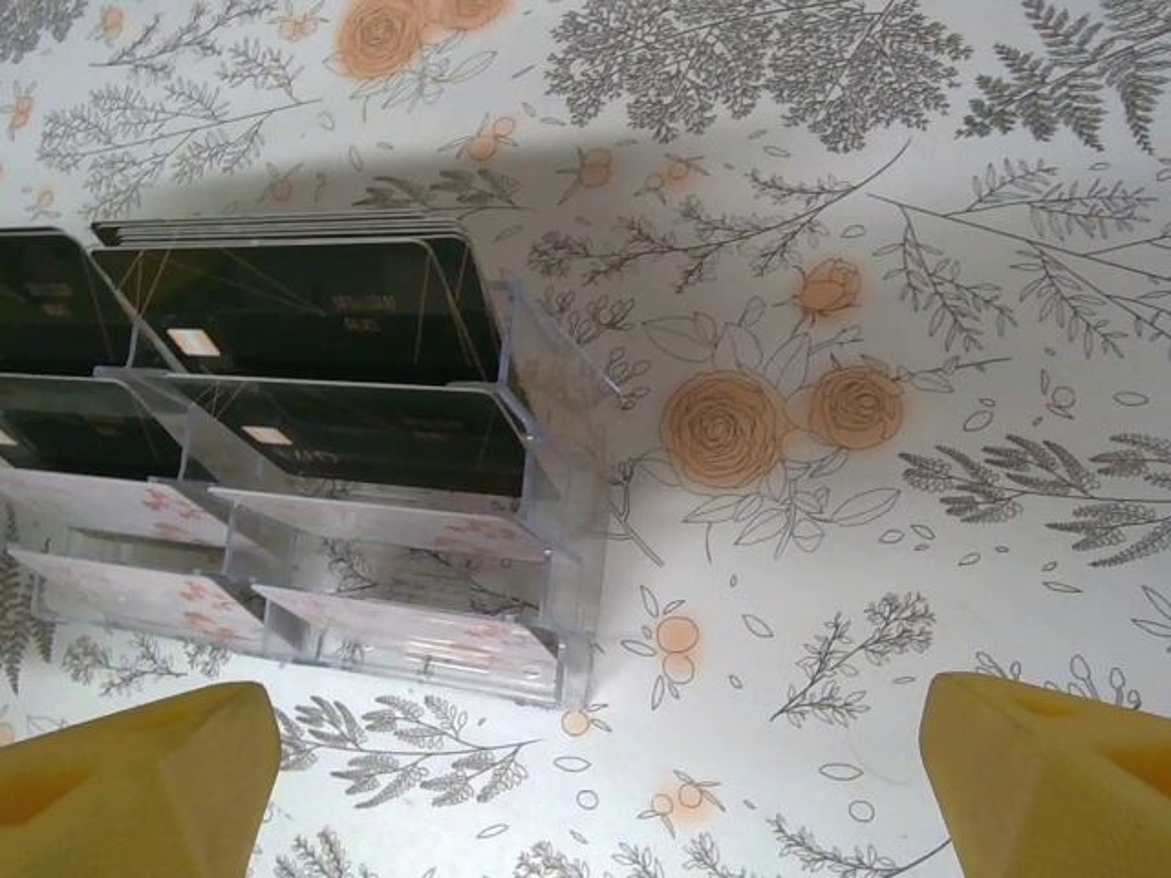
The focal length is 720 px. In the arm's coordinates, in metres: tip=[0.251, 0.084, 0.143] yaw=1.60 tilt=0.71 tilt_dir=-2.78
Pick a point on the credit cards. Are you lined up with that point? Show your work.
Credit cards: at (302, 311)
Going straight down, the gripper lands at: (713, 646)
Gap right in the image: about -0.074 m
Gap up in the image: about 0.078 m
Image right, in the arm's axes = (cos(yaw), sin(yaw)) = (cos(1.60), sin(1.60)) = (-0.029, 1.000)
Image up, in the arm's axes = (-sin(yaw), cos(yaw)) = (-1.000, -0.029)
Move = gap right * image right + gap up * image up = -0.074 * (-0.029, 1.000) + 0.078 * (-1.000, -0.029) = (-0.076, -0.076) m
Goal = tip + move = (0.251, 0.084) + (-0.076, -0.076) = (0.175, 0.008) m
Distance to move = sqrt((-0.076)^2 + (-0.076)^2) = 0.107 m
Lined up (within 0.02 m)? 0.107 >= 0.02, so no
